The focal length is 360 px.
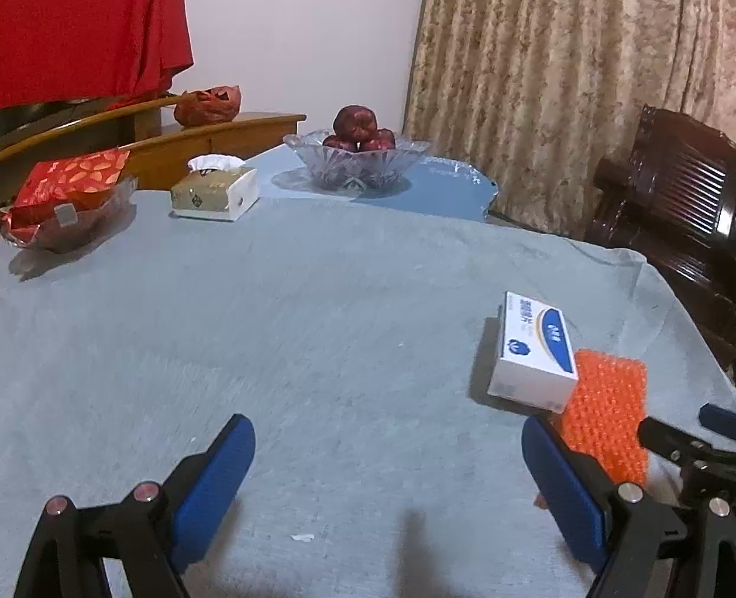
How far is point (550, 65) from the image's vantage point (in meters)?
1.596

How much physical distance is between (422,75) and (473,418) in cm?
257.7

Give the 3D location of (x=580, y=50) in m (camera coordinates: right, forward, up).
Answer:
(1.181, 1.428, 1.469)

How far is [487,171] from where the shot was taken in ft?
7.029

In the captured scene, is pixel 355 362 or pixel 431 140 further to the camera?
pixel 431 140

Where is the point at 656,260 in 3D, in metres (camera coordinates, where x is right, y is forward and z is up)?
(1.007, 0.964, 0.157)

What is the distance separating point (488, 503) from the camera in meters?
0.165

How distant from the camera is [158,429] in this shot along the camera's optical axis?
191 millimetres

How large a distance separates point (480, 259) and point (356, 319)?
0.181 metres

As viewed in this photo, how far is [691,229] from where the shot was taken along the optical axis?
117.5cm

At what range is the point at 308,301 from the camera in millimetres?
320

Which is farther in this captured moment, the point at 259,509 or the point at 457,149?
the point at 457,149

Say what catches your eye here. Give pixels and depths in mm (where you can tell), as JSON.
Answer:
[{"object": "grey cloth-covered counter", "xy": [270, 321], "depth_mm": 292}, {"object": "tissue box", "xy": [217, 189], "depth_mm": 455}, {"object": "red packet", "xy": [65, 204]}, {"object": "curtain", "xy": [621, 58], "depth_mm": 1256}]

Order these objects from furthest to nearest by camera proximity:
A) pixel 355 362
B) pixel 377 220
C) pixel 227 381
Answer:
pixel 377 220 → pixel 355 362 → pixel 227 381

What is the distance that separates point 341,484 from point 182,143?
3.960ft

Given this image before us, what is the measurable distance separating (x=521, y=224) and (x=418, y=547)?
2286mm

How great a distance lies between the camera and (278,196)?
571 mm

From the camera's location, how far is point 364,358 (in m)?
0.262
